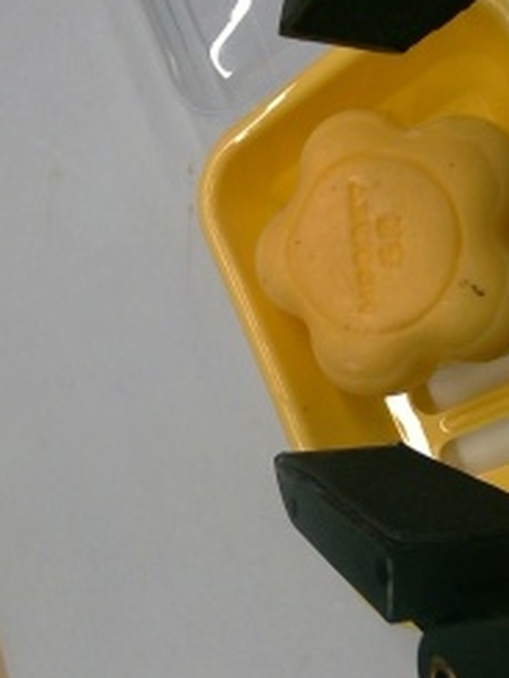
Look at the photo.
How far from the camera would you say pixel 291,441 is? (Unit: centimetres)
~14.6 cm
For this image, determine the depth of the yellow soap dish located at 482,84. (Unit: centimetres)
~13.5 cm
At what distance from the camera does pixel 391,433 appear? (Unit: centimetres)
~15.8 cm
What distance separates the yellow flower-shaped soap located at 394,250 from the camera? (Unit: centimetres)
~12.0 cm
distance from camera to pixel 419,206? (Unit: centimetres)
~11.6 cm
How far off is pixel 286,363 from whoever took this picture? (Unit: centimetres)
~14.9 cm
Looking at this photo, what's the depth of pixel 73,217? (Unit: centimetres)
~23.8 cm
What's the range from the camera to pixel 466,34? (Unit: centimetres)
~12.7 cm
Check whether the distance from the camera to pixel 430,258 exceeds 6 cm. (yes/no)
yes
